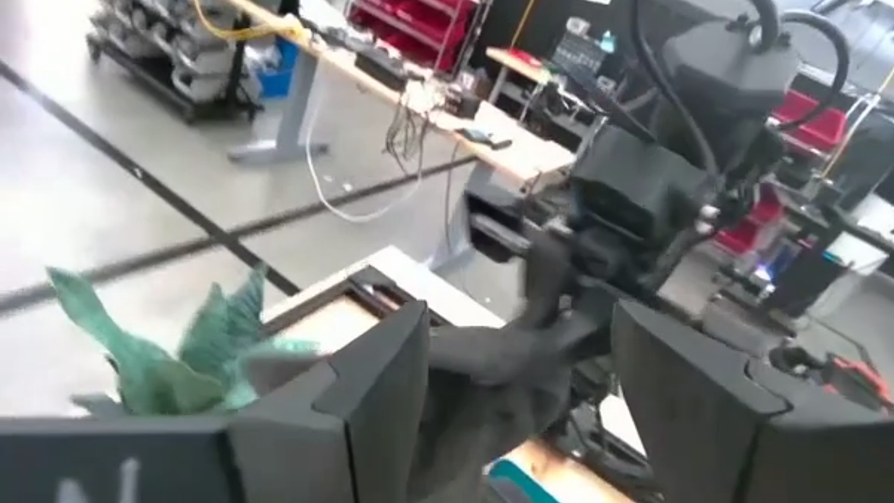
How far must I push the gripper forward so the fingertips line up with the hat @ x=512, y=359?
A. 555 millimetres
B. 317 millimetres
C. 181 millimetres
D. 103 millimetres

D

